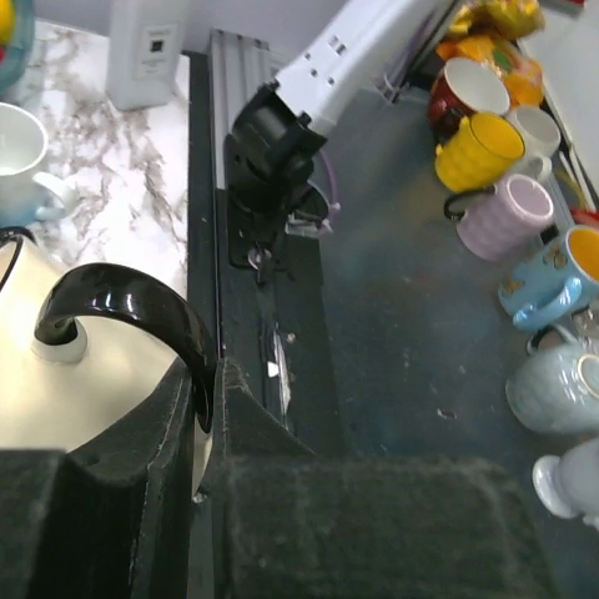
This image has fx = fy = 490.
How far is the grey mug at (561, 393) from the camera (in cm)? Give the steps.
Actual size: about 10.5 cm
Endpoints: (534, 429), (592, 353)
Size in the image = sqrt((592 - 534)^2 + (429 - 353)^2) = 96 px
Distance from the camera = focal length * actual size / size in the image = 490 * 10.5 / 96 = 53.6 cm
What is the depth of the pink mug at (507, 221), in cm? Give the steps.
Actual size: about 8.9 cm
Endpoints: (486, 187), (521, 243)
Size in the image = sqrt((521 - 486)^2 + (243 - 187)^2) = 66 px
Distance from the camera = focal length * actual size / size in the image = 490 * 8.9 / 66 = 66.1 cm
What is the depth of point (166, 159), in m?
0.596
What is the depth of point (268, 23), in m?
0.718
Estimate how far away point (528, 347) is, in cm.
62.3
